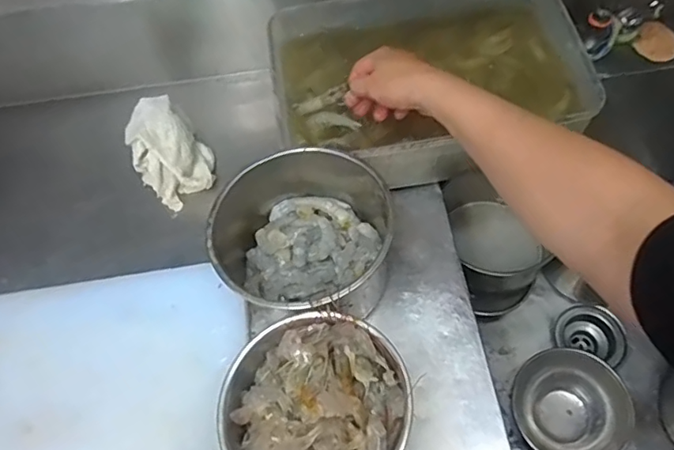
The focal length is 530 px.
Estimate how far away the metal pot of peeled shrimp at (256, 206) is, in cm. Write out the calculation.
Edge pixels: (206, 232), (392, 232)
True size ~ 19.4 cm
Size in pixels = 392 - 206 = 186 px
Depth = focal length * true size / size in pixels = 530 * 19.4 / 186 = 55.3 cm
